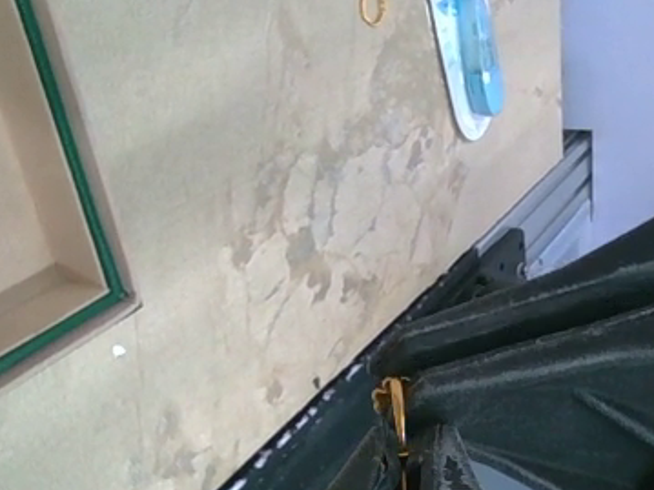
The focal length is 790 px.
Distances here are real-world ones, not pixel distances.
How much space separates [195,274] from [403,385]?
0.728 ft

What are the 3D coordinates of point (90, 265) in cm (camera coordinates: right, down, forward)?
(-6.9, 0.7, 24.8)

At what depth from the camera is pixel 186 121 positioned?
34.8 centimetres

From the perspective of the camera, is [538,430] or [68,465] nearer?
[538,430]

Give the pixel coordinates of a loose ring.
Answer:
(374, 4)

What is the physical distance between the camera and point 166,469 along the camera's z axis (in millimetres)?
361

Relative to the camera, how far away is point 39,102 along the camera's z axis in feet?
0.762

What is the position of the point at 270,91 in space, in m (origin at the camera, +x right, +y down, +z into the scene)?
(-0.025, -0.072, 0.389)

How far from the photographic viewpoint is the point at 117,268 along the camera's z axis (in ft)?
0.824

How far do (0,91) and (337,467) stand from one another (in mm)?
308

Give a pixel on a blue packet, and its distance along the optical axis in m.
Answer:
(459, 13), 0.527 m

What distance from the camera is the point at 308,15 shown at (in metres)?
0.407

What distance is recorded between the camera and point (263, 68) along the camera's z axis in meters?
0.385

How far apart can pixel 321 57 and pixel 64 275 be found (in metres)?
0.214

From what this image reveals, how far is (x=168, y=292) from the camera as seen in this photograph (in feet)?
1.150

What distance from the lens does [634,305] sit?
157 mm

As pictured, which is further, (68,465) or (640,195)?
(640,195)

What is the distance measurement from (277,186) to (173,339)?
9.4 cm

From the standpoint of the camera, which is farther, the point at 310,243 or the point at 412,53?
the point at 412,53
